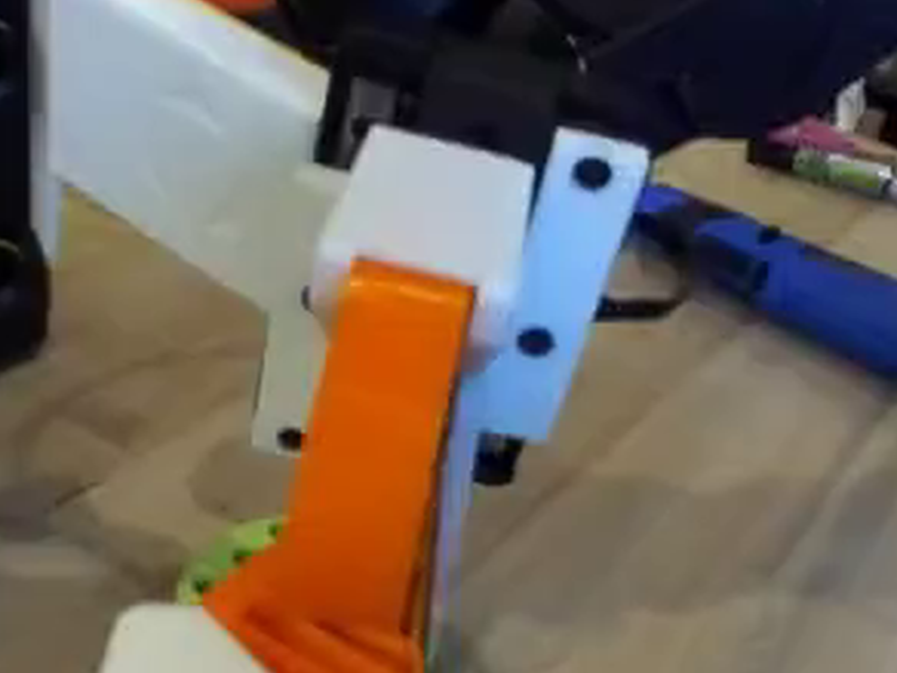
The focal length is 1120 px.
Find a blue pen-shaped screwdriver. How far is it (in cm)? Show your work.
Location: (858, 311)
Edge pixels: (799, 332), (837, 255)
Apparent size = √((837 - 799)² + (332 - 255)²) = 86 px
True size ≈ 4.5 cm
Depth = focal length × true size / apparent size = 1120 × 4.5 / 86 = 58.6 cm
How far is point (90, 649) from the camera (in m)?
0.368
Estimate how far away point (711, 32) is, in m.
0.294
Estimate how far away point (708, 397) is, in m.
0.550
